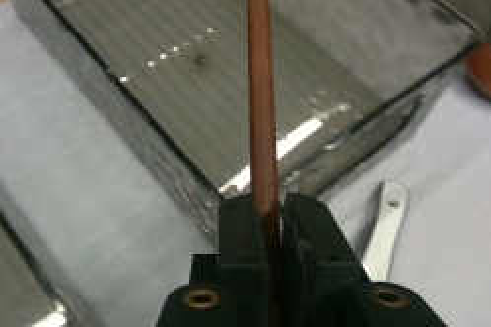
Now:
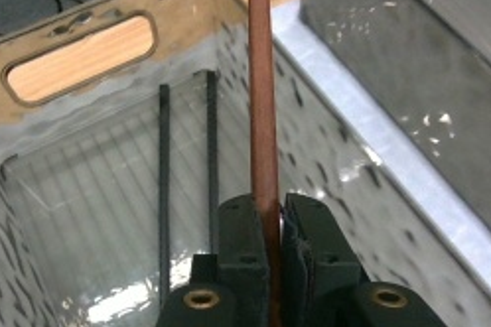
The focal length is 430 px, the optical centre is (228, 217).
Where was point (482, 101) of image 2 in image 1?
[98, 75]
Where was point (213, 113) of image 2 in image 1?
out of view
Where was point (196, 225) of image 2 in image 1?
out of view
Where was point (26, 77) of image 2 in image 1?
out of view
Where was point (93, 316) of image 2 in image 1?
out of view
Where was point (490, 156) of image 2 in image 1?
[130, 125]
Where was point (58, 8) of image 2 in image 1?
out of view
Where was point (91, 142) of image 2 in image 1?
out of view
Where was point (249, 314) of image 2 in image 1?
on the gripper
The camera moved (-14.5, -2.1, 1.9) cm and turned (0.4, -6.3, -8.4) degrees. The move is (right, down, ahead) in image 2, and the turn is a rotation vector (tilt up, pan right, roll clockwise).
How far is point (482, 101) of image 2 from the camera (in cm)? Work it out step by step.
Match in image 1: (98, 75)
Lens distortion: small
With the camera's turn undone = (98, 75) rotated by (-0.4, 6.3, 8.4) degrees = (169, 68)
Shift in x = 169 - 482 = -313 px
Pixels from centre = 169 - 228 = -59 px
Depth = (focal length · move right - pixels from centre · move ahead) / shift = (430 · (-14.5) - (-59) · 1.9) / (-313) = (-6235 - (-112.1)) / (-313) = -6122.9 / (-313) = 19.6 cm
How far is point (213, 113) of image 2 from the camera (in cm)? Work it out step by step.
Match in image 1: out of view, so can't triangulate
Depth ≈ 26.5 cm
